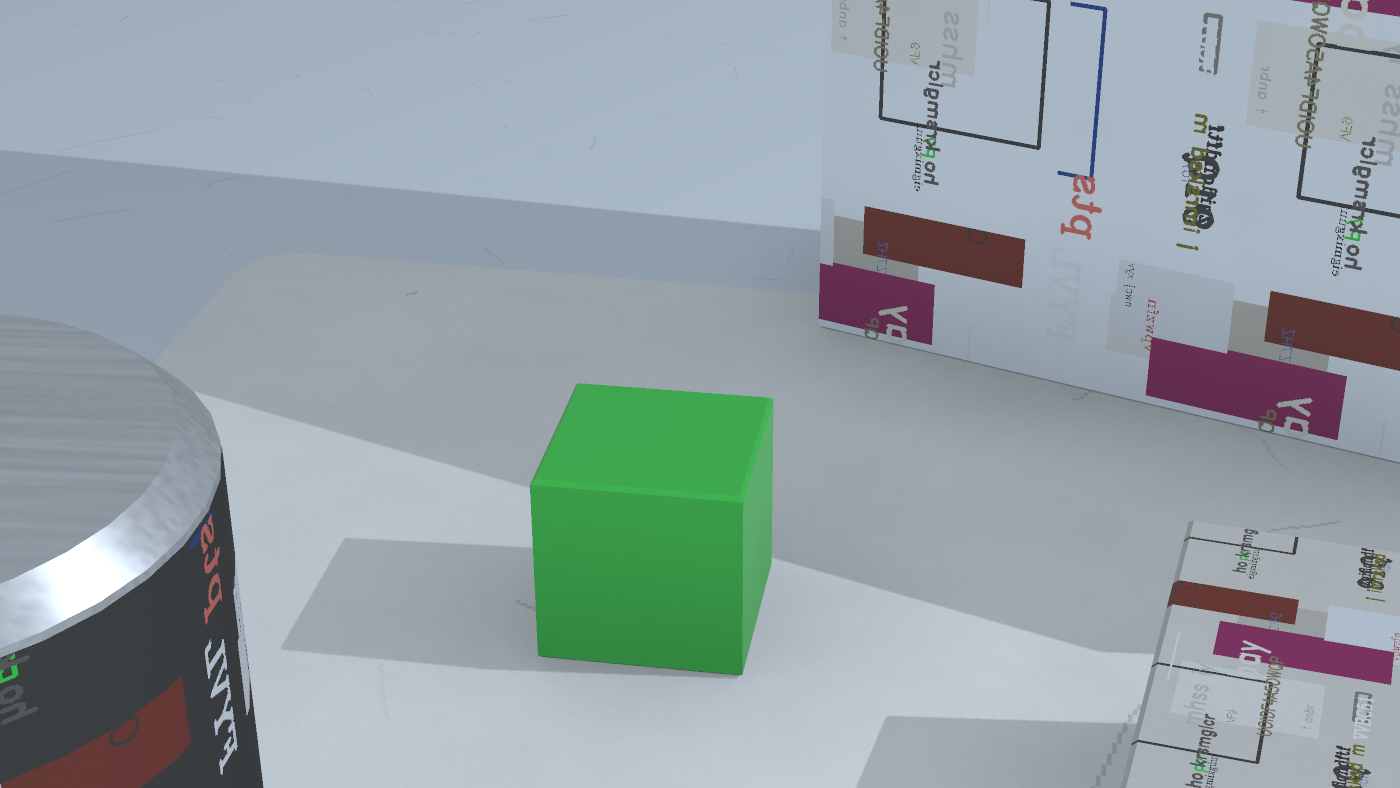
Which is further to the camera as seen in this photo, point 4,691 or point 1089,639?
point 1089,639

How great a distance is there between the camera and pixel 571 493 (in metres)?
0.370

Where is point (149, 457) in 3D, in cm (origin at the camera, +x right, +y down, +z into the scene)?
(-5.6, 0.6, 22.8)

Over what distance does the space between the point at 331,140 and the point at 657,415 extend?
23.9 cm

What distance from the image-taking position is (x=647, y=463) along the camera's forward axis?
0.375 metres

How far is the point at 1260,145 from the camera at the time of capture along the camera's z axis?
0.430 m

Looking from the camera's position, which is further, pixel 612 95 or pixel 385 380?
pixel 612 95

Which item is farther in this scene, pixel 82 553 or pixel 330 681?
pixel 330 681

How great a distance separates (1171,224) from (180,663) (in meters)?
0.271

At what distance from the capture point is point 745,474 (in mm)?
372

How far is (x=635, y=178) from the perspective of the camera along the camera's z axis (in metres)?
0.575

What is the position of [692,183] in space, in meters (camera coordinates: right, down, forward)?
(-0.002, -0.054, 0.572)

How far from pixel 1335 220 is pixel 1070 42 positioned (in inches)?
2.42

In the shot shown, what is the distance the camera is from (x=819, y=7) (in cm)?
69.3

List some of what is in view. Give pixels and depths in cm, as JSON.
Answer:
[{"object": "cube", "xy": [653, 528], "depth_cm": 37.0}]

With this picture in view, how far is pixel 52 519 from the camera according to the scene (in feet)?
0.714

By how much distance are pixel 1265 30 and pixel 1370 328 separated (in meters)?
0.062

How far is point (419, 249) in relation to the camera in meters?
0.537
